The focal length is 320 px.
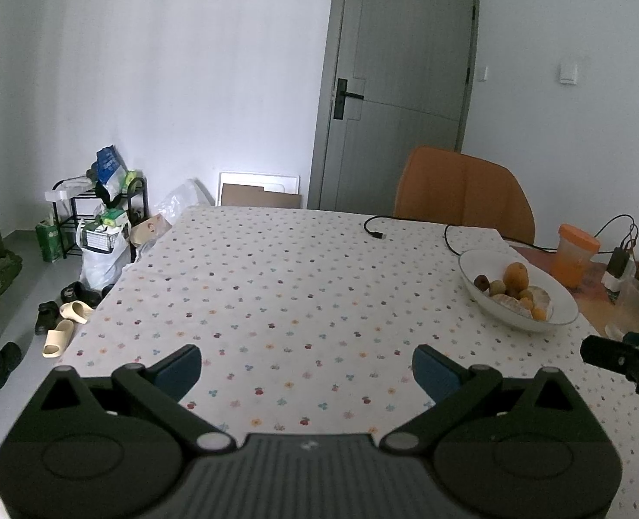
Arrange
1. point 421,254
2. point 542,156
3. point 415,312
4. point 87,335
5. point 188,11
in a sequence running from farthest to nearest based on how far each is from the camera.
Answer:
point 188,11 > point 542,156 > point 421,254 > point 415,312 > point 87,335

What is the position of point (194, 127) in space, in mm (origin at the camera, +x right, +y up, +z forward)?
(-696, 748, 1600)

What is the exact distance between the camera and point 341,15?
4.467ft

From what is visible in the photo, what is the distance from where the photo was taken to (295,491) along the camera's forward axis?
0.045 metres

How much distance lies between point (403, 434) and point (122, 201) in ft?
6.384

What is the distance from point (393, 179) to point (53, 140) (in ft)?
7.311

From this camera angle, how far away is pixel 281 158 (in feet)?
5.674

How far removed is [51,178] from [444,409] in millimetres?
2466

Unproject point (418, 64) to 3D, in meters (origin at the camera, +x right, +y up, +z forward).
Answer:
(0.562, 1.101, 1.512)

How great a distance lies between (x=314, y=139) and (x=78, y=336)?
1.617 meters

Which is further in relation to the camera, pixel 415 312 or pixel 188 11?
pixel 188 11

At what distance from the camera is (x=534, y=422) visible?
0.185 feet

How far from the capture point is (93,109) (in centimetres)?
144.5

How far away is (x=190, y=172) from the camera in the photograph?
1.712 m

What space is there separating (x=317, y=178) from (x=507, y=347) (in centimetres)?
157.7

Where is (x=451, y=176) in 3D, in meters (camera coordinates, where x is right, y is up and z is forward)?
(0.379, 0.239, 0.846)

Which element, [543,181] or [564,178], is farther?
[543,181]

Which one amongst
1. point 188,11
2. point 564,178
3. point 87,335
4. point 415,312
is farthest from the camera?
point 188,11

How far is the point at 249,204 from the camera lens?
174.2 cm

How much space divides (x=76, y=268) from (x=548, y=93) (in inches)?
103.36

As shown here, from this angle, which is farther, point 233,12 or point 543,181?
point 233,12

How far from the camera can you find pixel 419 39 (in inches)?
56.77

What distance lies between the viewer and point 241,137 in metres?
1.656
